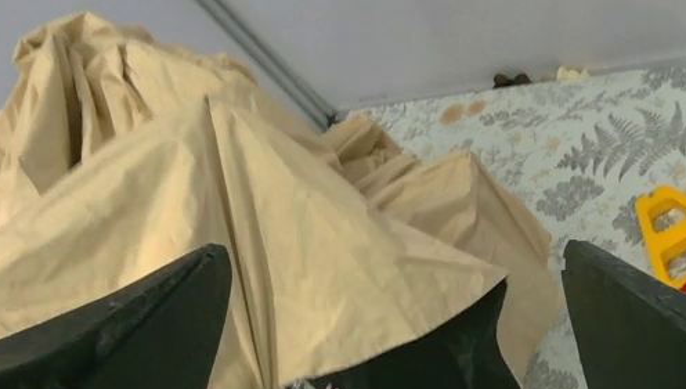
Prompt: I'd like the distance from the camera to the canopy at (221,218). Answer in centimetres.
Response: Somewhere near 25 centimetres.

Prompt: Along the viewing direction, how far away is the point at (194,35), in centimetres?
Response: 94 centimetres from the camera.

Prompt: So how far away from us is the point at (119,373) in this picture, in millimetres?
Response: Close to 96 millimetres.

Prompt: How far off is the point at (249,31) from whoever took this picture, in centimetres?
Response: 99 centimetres or so.

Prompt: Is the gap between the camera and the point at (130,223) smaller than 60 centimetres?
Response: Yes

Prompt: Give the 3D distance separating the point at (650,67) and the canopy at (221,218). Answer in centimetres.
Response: Roughly 60 centimetres in a straight line.

